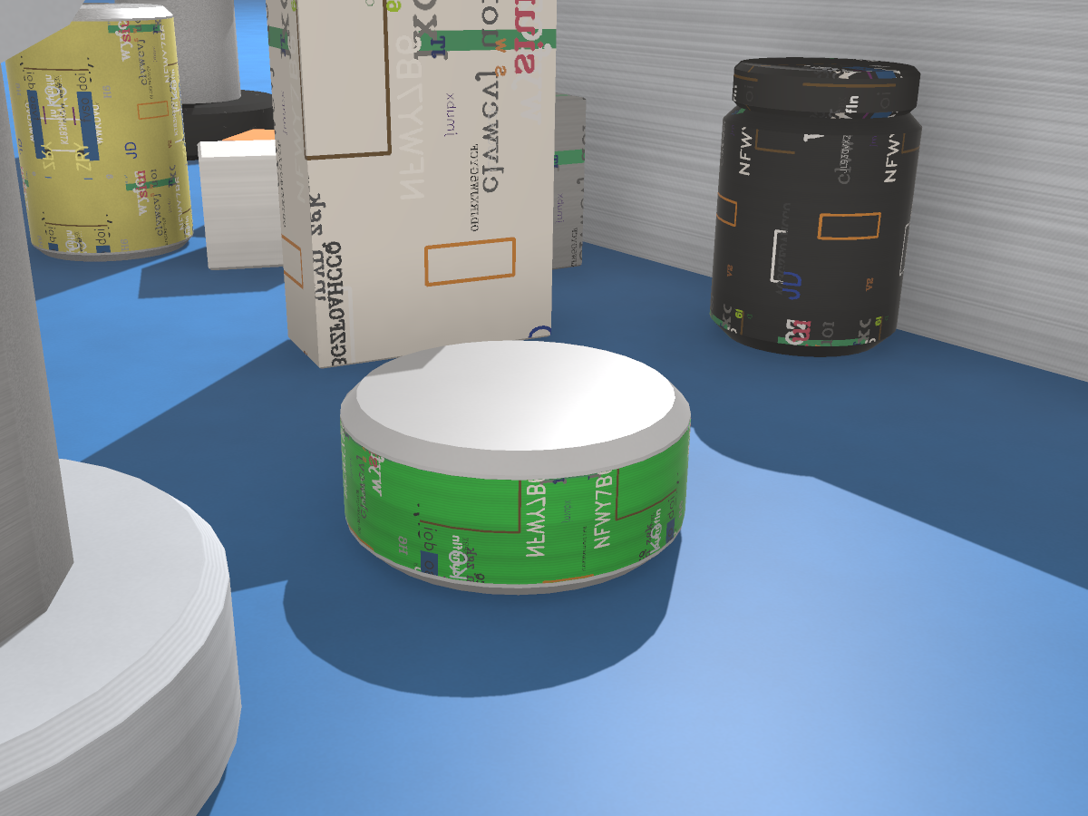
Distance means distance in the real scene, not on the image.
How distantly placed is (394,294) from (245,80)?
1013 millimetres

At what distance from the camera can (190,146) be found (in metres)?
0.80

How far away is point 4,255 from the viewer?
0.559ft

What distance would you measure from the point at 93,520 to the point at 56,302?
11.41 inches

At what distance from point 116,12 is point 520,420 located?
0.34 meters

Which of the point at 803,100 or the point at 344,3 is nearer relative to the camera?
the point at 344,3

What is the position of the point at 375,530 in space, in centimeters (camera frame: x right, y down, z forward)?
(-3.8, 2.8, 26.6)

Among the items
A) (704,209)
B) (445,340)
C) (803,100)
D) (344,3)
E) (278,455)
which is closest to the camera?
(278,455)

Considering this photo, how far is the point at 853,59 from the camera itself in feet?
1.43

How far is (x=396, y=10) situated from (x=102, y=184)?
0.21 metres

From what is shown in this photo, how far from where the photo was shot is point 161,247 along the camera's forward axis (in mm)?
546

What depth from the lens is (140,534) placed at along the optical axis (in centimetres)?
21.0

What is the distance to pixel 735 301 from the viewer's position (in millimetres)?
424

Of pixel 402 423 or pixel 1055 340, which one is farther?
pixel 1055 340

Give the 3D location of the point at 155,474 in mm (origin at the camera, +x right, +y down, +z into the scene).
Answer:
(-106, 18, 319)

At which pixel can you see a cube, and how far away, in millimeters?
[240,204], 517 millimeters

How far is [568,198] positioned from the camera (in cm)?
52.6

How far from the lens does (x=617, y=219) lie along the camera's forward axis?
1.858 ft
